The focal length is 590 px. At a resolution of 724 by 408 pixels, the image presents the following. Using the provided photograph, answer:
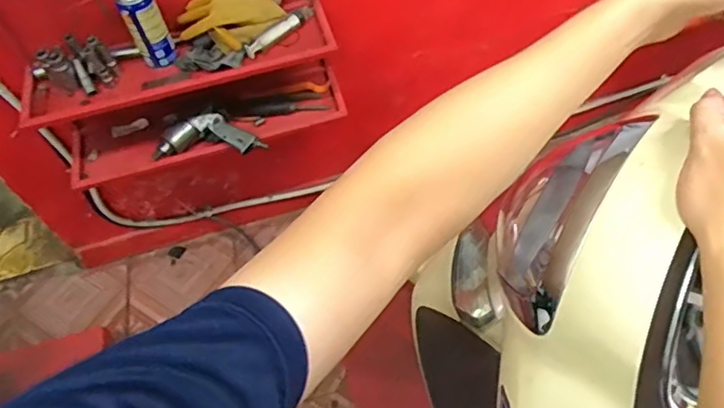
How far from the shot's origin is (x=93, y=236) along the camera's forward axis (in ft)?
6.347

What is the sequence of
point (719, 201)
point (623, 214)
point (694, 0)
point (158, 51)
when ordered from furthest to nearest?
1. point (158, 51)
2. point (623, 214)
3. point (694, 0)
4. point (719, 201)

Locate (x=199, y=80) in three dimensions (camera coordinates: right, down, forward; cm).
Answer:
(-32.7, -25.2, 120.3)

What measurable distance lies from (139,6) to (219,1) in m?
0.150

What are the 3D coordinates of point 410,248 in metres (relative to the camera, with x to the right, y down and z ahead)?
(0.031, 0.028, 0.375)

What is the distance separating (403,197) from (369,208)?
0.023m

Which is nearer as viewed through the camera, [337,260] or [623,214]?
[337,260]

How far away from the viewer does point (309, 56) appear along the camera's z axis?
3.926 feet

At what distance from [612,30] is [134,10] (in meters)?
1.024

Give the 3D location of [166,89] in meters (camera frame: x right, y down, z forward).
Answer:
(-0.401, -0.238, 1.228)

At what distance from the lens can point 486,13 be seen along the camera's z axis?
5.015ft

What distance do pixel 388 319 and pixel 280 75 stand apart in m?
0.714

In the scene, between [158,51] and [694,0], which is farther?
[158,51]

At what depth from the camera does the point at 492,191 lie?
15.80 inches

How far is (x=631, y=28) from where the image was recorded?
38.4cm

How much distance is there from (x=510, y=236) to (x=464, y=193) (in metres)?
0.173

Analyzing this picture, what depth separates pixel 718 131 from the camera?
0.348 meters

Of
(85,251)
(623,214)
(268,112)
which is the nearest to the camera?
(623,214)

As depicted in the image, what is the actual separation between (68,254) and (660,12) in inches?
78.79

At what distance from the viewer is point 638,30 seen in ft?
1.268

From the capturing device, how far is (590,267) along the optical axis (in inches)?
19.08

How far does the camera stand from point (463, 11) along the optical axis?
1.535 meters

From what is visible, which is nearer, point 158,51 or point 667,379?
point 667,379
